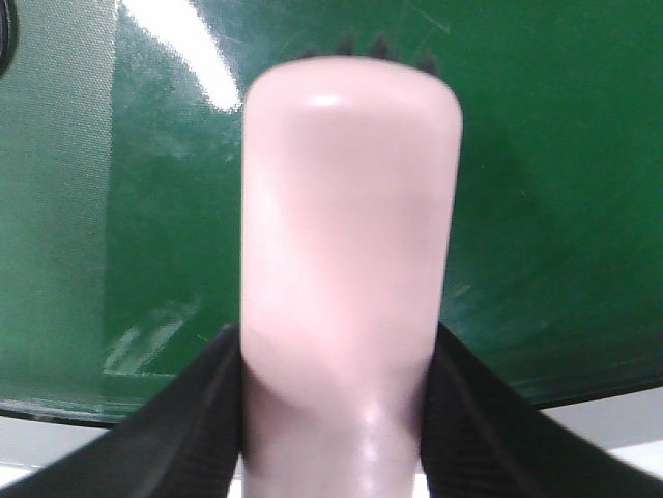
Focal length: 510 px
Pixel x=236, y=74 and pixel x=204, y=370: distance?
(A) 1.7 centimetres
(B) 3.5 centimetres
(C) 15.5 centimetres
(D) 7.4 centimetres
(C)

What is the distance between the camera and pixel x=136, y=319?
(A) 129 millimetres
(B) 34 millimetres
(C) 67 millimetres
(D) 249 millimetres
(D)

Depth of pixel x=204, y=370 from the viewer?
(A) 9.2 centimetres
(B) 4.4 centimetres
(A)

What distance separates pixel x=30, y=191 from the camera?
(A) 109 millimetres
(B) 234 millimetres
(B)

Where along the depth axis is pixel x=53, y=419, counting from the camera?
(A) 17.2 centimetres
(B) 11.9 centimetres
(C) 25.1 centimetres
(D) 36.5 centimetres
(C)

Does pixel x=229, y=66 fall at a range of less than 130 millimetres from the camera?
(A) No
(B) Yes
(A)

